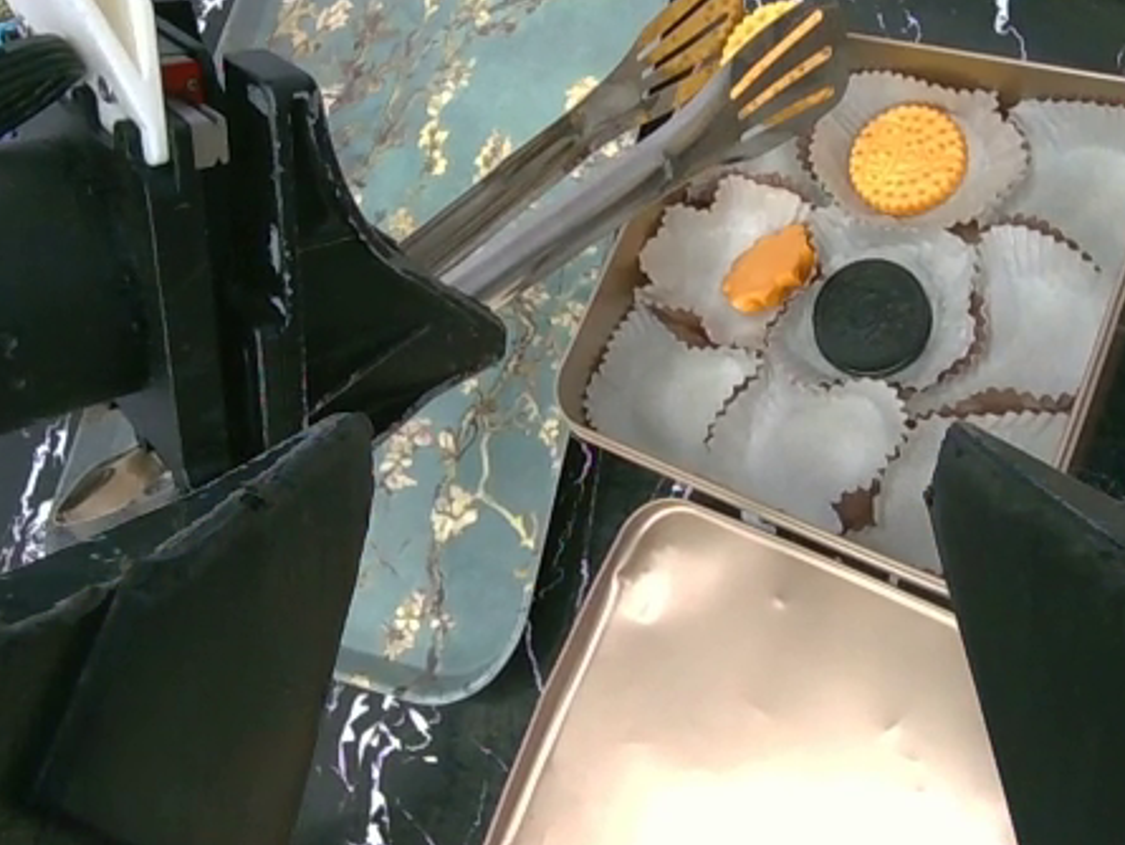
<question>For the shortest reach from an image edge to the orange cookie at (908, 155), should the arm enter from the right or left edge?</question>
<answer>Right</answer>
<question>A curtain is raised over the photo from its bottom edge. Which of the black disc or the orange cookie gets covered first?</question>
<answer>The black disc</answer>
